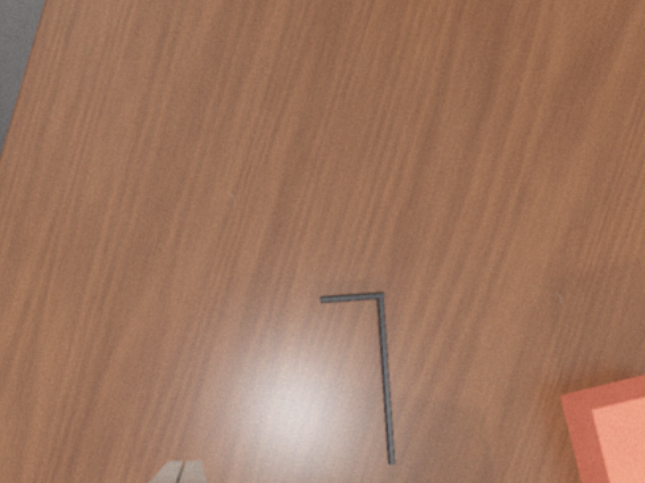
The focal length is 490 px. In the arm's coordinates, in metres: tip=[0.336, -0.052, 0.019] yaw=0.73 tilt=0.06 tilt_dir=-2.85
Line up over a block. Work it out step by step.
Block: pixel (631, 477)
Where the gripper would land: (211, 402)
Gap right in the image ≈ 0.189 m
Gap up in the image ≈ -0.027 m
Image right, in the arm's axes = (cos(yaw), sin(yaw)) = (cos(0.73), sin(0.73)) = (0.745, 0.667)
Image up, in the arm's axes = (-sin(yaw), cos(yaw)) = (-0.667, 0.745)
Move = gap right · image right + gap up · image up = 0.189 · (0.745, 0.667) + (-0.027) · (-0.667, 0.745) = (0.159, 0.106) m
Target = tip + move = (0.336, -0.052) + (0.159, 0.106) = (0.495, 0.054) m
Distance to move = √(0.159² + 0.106²) = 0.191 m
Lined up already (within 0.02 m)? 0.191 ≥ 0.02, so no
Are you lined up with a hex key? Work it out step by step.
Hex key: pixel (383, 357)
Where the gripper would land: (211, 402)
Gap right in the image ≈ 0.085 m
Gap up in the image ≈ 0.023 m
Image right, in the arm's axes = (cos(yaw), sin(yaw)) = (cos(0.73), sin(0.73)) = (0.745, 0.667)
Image up, in the arm's axes = (-sin(yaw), cos(yaw)) = (-0.667, 0.745)
Move = gap right · image right + gap up · image up = 0.085 · (0.745, 0.667) + 0.023 · (-0.667, 0.745) = (0.048, 0.074) m
Target = tip + move = (0.336, -0.052) + (0.048, 0.074) = (0.384, 0.022) m
Distance to move = √(0.048² + 0.074²) = 0.088 m
Lined up (within 0.02 m)? 0.088 ≥ 0.02, so no
